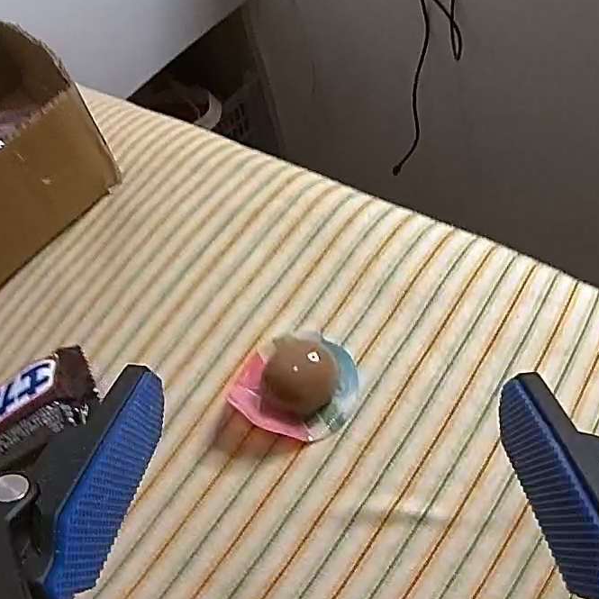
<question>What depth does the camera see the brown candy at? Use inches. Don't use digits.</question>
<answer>Seven inches</answer>
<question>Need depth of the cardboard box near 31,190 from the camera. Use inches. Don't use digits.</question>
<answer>Nine inches</answer>
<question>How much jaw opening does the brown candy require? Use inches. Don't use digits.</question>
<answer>One inch</answer>
